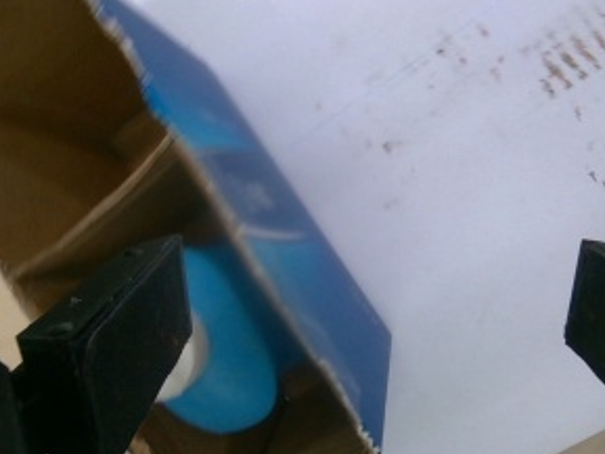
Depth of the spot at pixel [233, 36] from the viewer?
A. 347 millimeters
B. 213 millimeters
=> A
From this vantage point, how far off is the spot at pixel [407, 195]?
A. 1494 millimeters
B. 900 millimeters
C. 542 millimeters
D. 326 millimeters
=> D
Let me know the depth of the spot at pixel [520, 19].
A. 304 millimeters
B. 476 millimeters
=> A
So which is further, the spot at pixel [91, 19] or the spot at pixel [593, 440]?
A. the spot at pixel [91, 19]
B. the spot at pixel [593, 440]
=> B
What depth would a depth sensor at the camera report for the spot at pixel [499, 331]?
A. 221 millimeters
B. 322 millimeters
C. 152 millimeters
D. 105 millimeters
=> B
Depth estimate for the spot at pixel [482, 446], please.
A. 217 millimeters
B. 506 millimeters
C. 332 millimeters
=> C
